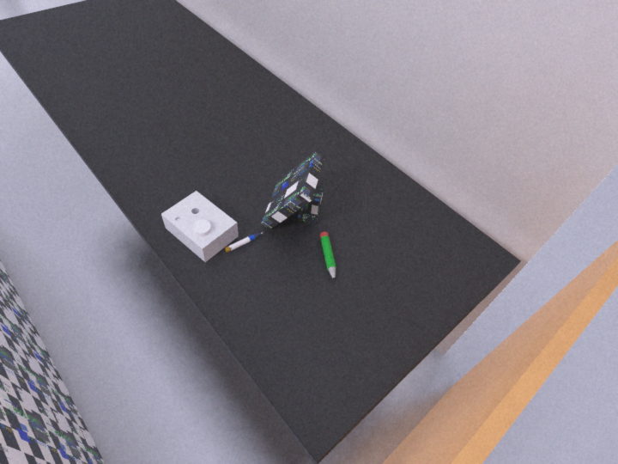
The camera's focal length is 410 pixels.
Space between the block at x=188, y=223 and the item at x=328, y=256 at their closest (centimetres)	17.8
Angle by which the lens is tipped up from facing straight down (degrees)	38
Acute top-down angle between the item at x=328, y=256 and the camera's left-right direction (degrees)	81
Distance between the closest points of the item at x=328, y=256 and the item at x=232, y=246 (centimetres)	12.4
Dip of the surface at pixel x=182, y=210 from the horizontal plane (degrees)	0
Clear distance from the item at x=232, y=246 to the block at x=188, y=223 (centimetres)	0.6
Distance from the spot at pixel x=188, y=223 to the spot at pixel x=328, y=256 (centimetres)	29.6
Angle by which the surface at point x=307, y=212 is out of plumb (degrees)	0
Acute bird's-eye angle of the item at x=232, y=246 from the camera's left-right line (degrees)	35
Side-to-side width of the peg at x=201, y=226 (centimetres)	3.5
